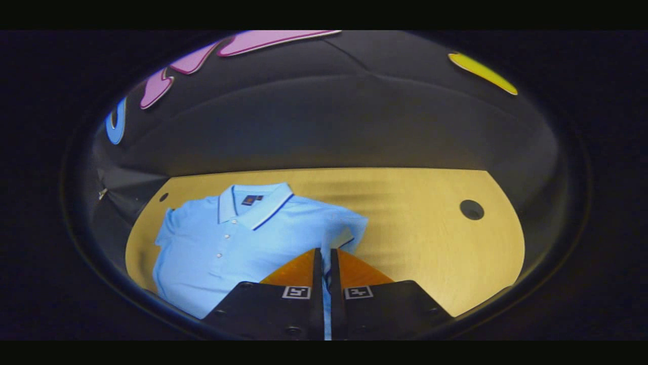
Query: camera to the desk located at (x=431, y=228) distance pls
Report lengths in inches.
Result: 7.4
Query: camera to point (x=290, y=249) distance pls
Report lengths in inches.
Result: 8.1
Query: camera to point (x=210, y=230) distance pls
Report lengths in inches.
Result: 9.2
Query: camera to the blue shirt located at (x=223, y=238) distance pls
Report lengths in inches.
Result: 8.7
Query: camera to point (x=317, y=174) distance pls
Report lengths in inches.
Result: 12.3
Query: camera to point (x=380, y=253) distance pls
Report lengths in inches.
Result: 7.1
